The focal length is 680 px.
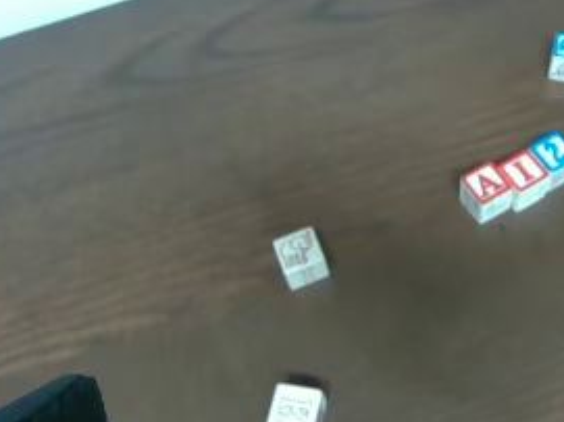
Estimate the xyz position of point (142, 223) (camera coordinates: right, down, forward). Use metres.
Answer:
(-0.107, 0.009, 0.568)

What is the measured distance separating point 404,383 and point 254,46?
13.62 inches

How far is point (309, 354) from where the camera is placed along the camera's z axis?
0.486 metres

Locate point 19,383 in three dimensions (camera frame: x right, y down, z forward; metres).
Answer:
(-0.179, 0.120, 0.519)

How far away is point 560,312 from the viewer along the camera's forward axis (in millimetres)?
462

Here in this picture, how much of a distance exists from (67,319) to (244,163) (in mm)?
177

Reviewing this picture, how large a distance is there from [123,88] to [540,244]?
1.295 feet

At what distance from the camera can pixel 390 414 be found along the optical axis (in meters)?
0.454

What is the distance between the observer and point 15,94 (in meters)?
0.664

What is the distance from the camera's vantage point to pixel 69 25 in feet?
2.300

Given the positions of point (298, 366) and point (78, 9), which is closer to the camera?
point (298, 366)

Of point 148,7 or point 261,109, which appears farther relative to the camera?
point 148,7

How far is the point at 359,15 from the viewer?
0.643 metres

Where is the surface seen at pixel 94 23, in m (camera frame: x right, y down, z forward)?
(-0.180, -0.185, 0.697)

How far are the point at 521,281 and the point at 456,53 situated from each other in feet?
0.758

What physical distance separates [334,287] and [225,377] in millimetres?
97

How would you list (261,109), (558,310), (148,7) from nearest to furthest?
(558,310)
(261,109)
(148,7)

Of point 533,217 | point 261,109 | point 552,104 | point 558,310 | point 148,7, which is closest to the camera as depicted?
point 558,310

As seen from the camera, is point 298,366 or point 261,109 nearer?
point 298,366

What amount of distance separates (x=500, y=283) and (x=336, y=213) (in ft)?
0.458

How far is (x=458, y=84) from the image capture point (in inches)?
22.81

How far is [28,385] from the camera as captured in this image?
0.517m

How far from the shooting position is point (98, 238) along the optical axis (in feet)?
1.865
